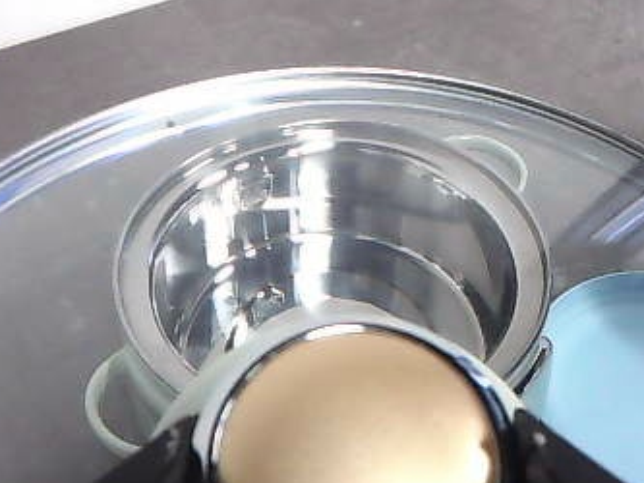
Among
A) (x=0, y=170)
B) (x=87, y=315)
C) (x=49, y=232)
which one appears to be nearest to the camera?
(x=0, y=170)

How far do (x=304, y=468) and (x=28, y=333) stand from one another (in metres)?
0.537

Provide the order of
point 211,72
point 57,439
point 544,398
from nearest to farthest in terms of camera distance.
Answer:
point 544,398
point 57,439
point 211,72

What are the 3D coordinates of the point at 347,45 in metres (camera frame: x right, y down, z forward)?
(0.024, -0.188, 0.847)

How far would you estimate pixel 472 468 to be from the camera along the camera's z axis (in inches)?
4.31

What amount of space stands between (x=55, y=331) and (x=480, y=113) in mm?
444

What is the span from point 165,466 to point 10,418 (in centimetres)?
49.3

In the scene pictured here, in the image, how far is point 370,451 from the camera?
0.109 meters

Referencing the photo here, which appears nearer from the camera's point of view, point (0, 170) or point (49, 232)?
point (0, 170)

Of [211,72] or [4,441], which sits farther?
[211,72]

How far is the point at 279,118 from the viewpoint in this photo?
0.235 m

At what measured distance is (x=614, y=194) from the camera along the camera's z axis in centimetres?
23.4

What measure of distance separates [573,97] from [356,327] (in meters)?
0.717

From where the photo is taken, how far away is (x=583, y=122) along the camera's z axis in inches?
8.98

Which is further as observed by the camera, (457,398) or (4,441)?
(4,441)

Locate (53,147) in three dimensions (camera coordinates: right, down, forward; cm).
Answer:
(-6.2, -2.2, 20.7)

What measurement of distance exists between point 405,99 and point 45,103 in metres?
0.630

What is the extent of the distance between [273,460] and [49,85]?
764 mm

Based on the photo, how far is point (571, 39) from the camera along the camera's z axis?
2.780 feet

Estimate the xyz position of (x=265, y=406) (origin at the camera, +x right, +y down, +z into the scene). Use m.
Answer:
(-0.007, 0.021, 0.113)

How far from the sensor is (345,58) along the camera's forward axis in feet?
2.734

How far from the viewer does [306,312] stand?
28.6 cm

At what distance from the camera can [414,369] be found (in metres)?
0.116
